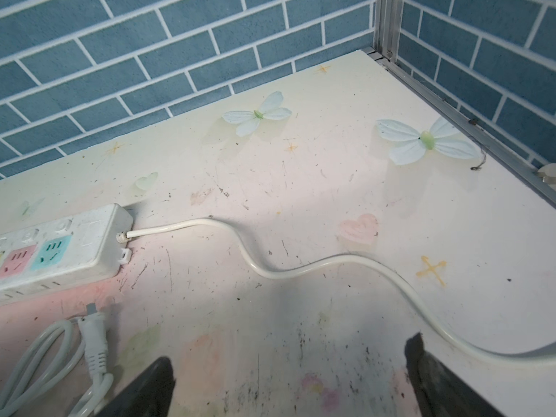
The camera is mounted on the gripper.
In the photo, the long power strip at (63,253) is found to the left of the gripper.
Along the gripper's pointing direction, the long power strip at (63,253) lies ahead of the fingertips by 15 cm.
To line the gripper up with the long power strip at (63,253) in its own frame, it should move 23 cm to the left and 5 cm down.
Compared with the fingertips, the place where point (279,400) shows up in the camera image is lower.
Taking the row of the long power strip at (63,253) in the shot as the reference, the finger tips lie below it.
